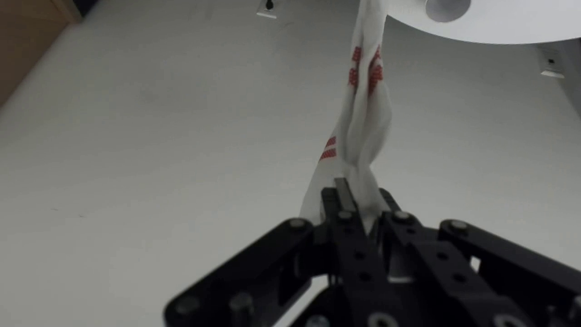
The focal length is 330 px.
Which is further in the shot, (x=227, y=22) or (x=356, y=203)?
(x=227, y=22)

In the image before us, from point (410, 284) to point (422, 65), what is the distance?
1.068 metres

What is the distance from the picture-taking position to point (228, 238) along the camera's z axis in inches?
30.47

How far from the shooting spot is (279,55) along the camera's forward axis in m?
1.044

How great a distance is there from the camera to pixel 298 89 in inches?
38.96

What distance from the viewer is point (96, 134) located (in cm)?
87.6

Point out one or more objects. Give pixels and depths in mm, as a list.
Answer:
- white bench [522,23]: 716 mm

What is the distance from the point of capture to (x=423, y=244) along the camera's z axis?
10.5cm

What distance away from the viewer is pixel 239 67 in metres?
1.013

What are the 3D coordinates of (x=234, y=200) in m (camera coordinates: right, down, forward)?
(-0.139, 0.088, 0.816)

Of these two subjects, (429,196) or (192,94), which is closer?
(429,196)

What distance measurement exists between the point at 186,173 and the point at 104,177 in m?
0.199

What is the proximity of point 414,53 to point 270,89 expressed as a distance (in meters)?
0.476

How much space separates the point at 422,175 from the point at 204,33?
0.789 metres

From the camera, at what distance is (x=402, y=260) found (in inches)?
4.40

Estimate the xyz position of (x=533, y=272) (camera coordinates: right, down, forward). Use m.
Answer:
(0.072, 0.032, 0.099)

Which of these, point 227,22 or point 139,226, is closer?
point 139,226

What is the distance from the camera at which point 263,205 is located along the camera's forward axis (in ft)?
2.672
